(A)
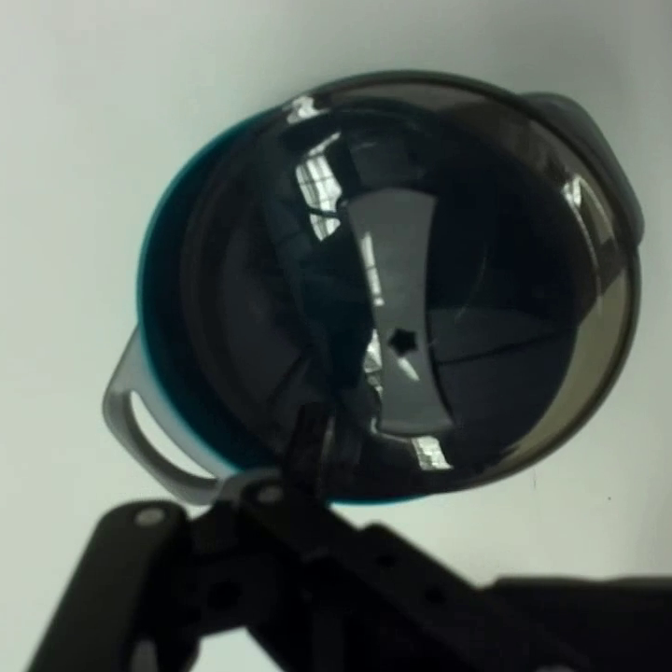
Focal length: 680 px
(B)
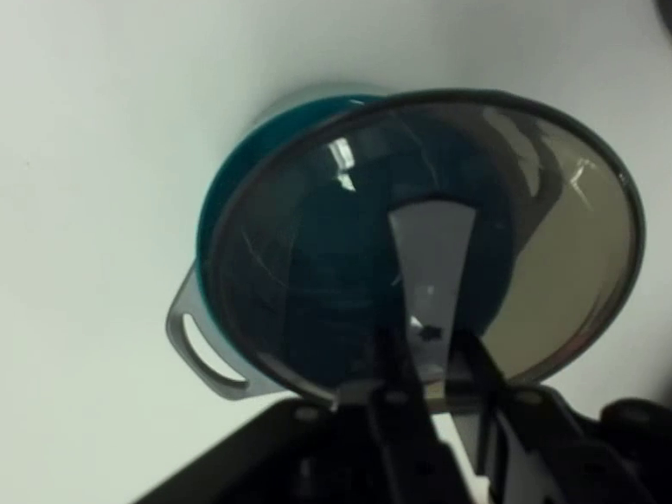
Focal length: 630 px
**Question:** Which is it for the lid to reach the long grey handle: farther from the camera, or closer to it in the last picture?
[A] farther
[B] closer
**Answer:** A

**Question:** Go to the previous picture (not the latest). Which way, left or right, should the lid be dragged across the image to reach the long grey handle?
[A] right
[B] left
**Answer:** B

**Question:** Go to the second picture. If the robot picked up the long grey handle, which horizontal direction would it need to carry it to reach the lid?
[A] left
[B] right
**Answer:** B

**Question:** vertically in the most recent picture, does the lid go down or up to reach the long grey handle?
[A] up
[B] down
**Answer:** B

